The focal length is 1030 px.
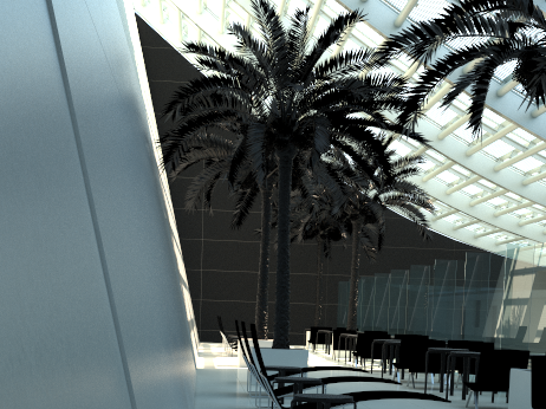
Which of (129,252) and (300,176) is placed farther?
(300,176)

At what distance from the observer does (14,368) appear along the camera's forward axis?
1958mm

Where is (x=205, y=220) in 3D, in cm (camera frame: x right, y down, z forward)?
(-280, 69, 4353)

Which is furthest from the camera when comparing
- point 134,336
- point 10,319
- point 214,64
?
point 214,64

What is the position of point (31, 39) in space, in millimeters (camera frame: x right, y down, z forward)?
(-782, -514, 3565)

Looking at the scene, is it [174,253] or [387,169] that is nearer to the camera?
[387,169]

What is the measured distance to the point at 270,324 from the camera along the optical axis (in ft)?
142

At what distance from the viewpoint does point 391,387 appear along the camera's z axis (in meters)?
18.8

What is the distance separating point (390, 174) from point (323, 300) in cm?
2523

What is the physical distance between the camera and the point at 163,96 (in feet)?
144

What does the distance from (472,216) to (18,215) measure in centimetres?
3616

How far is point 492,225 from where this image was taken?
37715mm

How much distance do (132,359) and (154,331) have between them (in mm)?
2485

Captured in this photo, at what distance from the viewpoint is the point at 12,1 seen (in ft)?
10.7

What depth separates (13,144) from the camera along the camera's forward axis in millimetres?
2624

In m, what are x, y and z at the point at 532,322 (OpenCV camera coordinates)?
(4.61, 2.05, 18.32)

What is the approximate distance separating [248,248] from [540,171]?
16.1 m

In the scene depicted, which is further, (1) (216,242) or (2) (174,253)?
(1) (216,242)

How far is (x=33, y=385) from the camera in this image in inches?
83.2

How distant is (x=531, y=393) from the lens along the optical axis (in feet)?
39.0

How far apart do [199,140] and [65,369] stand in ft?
71.0

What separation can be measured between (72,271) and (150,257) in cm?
601

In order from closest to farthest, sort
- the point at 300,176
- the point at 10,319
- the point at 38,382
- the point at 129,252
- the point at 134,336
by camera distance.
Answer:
the point at 10,319, the point at 38,382, the point at 134,336, the point at 129,252, the point at 300,176
